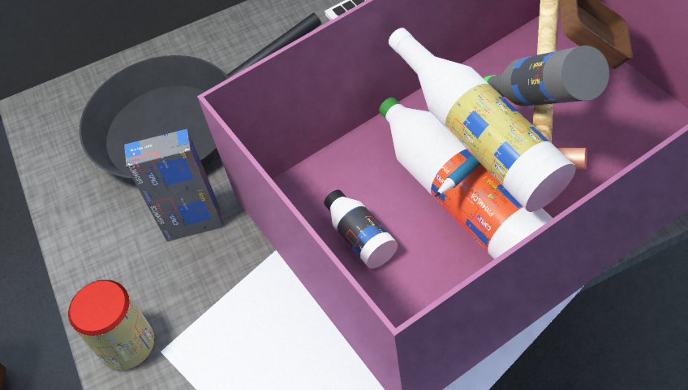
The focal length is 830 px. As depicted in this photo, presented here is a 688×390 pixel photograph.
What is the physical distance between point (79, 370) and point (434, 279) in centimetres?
46.8

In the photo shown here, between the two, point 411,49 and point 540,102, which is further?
point 411,49

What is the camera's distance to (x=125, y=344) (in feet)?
3.284

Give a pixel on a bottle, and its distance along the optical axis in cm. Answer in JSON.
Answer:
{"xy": [470, 197], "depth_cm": 104.3}

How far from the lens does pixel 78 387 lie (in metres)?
2.038

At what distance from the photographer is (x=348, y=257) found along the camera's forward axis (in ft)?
3.624

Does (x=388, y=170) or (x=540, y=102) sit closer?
(x=540, y=102)

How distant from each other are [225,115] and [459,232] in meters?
0.345

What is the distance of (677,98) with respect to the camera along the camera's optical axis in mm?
1192

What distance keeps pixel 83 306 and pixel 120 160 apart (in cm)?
32.2

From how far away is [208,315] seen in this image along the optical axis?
1081mm

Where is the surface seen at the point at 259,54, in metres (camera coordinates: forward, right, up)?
(1.268, -0.130, 0.216)

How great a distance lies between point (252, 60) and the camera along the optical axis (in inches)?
49.82

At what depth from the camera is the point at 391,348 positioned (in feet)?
2.745

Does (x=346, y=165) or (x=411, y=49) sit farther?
(x=346, y=165)

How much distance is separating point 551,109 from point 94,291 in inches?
23.87

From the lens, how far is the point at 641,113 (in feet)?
3.898

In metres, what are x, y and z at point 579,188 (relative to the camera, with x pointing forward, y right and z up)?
(1.126, 0.321, 0.008)

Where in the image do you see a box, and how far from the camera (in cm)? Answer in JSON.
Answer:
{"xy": [174, 184], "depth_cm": 106.0}
